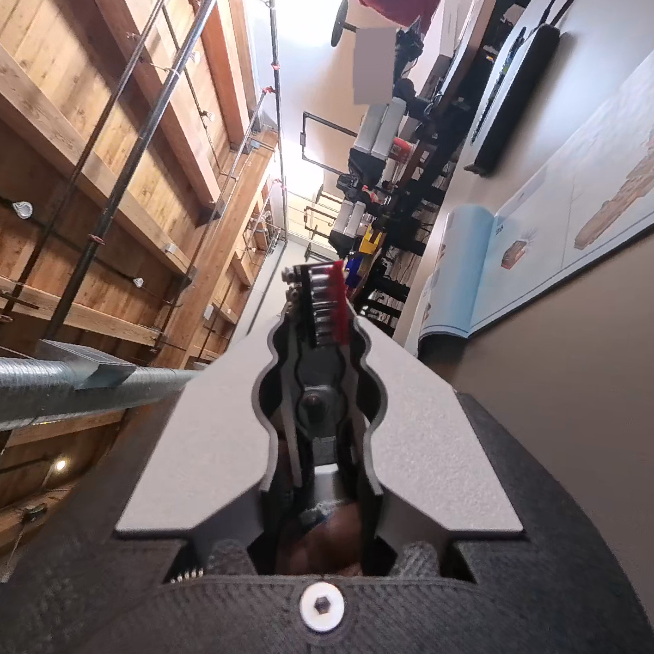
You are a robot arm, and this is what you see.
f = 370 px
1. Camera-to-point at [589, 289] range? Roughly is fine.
0.2 meters
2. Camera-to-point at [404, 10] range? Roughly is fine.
2.3 meters
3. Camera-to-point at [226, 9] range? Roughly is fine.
4.4 meters
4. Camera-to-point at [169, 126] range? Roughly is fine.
4.4 meters
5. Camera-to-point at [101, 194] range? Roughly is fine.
3.5 meters
